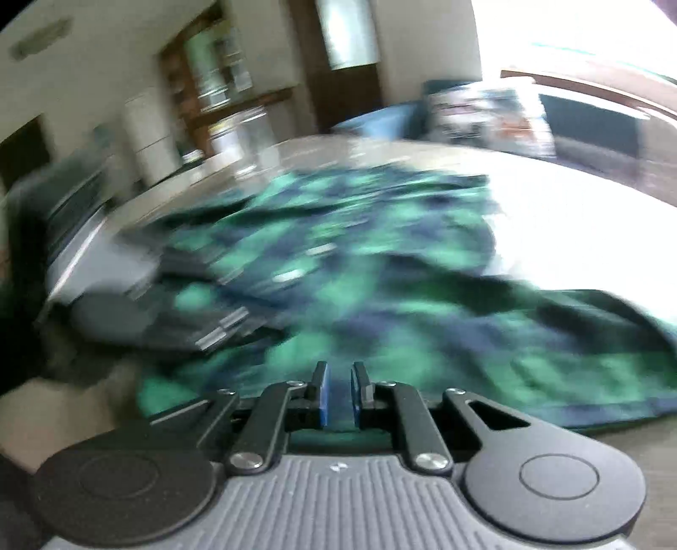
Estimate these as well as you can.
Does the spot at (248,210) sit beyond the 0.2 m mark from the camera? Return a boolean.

True

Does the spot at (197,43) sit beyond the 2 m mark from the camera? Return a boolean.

True

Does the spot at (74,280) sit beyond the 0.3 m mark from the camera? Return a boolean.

False

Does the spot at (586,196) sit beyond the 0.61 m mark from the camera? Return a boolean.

False

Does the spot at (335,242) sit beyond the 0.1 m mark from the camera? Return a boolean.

True

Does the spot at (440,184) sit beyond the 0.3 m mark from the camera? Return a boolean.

True

